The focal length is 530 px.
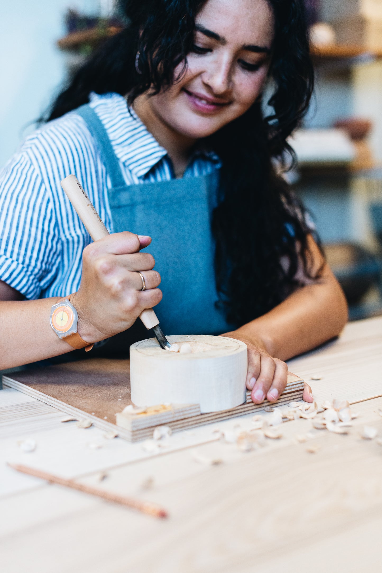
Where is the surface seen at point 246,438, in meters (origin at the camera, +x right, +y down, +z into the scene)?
(0.06, 0.17, 0.60)

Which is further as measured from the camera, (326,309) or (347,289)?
(347,289)

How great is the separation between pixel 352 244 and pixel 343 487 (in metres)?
2.42

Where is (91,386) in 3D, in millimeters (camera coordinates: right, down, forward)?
(-145, 145, 776)

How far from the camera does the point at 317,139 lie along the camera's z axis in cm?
271

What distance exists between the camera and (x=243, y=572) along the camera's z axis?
1.27 feet

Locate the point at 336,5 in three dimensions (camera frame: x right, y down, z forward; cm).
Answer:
(70, -136, 257)

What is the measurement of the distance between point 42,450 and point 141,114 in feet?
2.59

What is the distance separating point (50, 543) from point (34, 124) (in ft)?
4.12

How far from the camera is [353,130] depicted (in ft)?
9.46

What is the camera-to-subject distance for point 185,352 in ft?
2.23

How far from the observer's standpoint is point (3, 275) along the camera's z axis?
0.86 m

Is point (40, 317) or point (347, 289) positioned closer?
point (40, 317)

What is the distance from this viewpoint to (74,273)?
99cm

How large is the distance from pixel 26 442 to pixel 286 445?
0.29 m

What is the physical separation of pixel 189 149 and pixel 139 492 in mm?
879

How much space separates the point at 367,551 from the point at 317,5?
2765mm

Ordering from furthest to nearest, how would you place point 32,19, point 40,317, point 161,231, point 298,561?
point 32,19 > point 161,231 > point 40,317 > point 298,561

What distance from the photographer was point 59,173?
95cm

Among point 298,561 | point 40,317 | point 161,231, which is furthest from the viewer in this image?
point 161,231

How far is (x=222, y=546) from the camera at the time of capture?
42 centimetres

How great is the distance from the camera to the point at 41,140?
3.18 ft

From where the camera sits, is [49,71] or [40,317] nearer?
[40,317]
